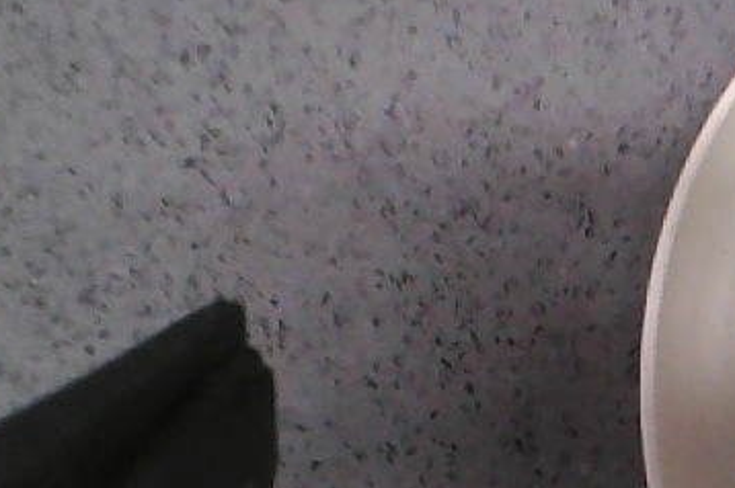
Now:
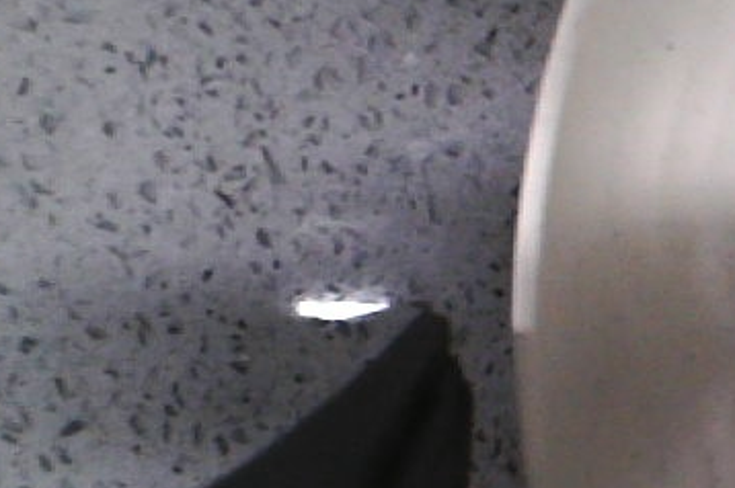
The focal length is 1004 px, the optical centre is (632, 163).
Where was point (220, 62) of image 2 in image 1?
[447, 279]
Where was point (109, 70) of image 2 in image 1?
[378, 286]
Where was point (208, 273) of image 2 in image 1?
[434, 414]
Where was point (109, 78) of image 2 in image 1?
[378, 290]
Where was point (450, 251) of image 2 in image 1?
[589, 393]
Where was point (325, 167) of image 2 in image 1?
[509, 341]
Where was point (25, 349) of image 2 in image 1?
[314, 470]
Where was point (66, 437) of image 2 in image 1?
out of view
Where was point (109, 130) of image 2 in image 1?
[377, 323]
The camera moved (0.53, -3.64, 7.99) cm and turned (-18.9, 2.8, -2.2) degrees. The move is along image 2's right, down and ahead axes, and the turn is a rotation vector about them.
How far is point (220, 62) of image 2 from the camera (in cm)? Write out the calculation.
In image 1: (447, 279)
Lens distortion: small
Without the rotation = (447, 279) rotated by (18.9, -2.8, 2.2) degrees = (394, -65)
Shift in x = 394 − 220 = 174 px
Pixels from centre = 394 − 632 = -238 px
Depth = (focal length × move right − pixels from centre × move ahead) / shift = (1004 × 0.53 − (-238) × 7.99) / 174 = (532.12 − (-1901.62)) / 174 = 2433.74 / 174 = 14.0 cm
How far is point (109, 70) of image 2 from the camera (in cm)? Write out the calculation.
In image 1: (378, 286)
Lens distortion: small
Without the rotation = (378, 286) rotated by (18.9, -2.8, 2.2) degrees = (322, -61)
Shift in x = 322 − 109 = 213 px
Pixels from centre = 322 − 632 = -310 px
Depth = (focal length × move right − pixels from centre × move ahead) / shift = (1004 × 0.53 − (-310) × 7.99) / 213 = (532.12 − (-2476.9)) / 213 = 3009.02 / 213 = 14.1 cm
